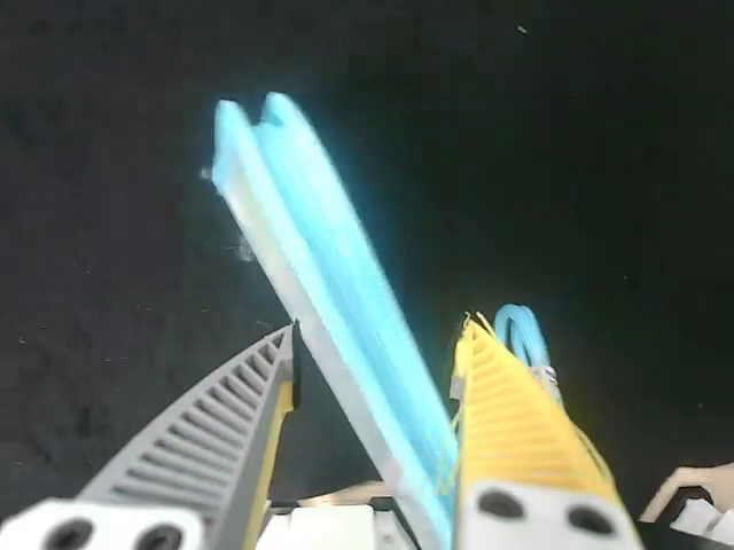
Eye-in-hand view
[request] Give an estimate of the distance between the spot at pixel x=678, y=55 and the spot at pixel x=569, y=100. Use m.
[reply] 0.059
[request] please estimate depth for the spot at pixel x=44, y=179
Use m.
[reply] 0.270
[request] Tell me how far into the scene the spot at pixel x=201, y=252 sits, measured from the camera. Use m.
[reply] 0.272
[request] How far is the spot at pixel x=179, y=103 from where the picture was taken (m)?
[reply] 0.267
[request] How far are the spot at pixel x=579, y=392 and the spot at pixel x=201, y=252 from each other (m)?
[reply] 0.213
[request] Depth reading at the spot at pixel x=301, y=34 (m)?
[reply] 0.263
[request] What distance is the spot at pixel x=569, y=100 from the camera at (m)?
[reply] 0.267
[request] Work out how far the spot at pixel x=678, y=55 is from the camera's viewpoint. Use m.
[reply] 0.264
